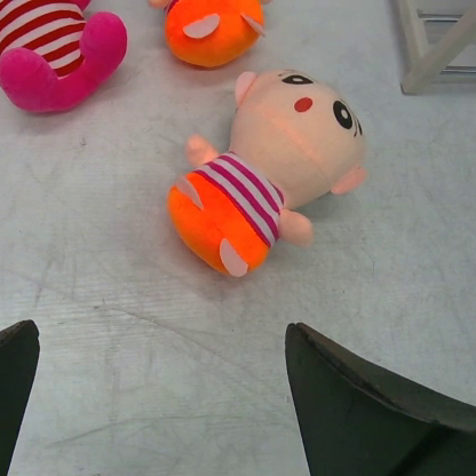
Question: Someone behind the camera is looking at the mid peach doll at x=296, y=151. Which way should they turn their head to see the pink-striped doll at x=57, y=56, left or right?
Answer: left

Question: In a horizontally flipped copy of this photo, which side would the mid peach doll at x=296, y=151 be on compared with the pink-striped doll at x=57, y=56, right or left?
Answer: left

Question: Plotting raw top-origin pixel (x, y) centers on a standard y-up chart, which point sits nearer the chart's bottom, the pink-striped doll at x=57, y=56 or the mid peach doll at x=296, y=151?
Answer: the pink-striped doll

